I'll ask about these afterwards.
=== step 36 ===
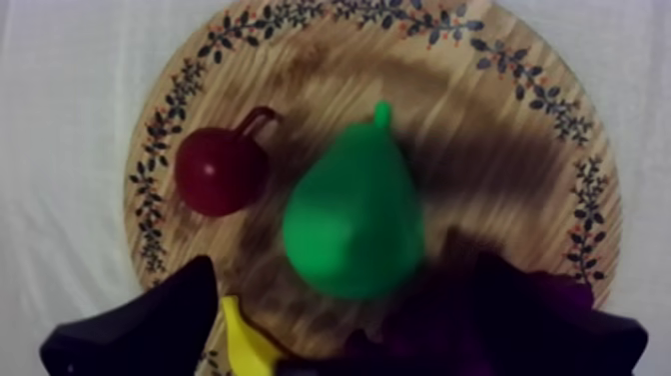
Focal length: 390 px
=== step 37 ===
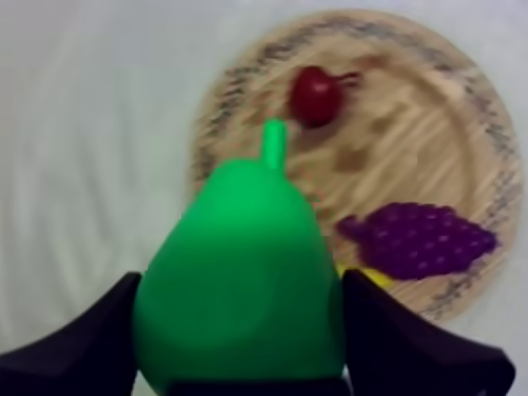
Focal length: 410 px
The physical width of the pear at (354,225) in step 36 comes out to 0.066 m.
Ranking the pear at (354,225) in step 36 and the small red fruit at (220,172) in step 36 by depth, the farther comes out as the small red fruit.
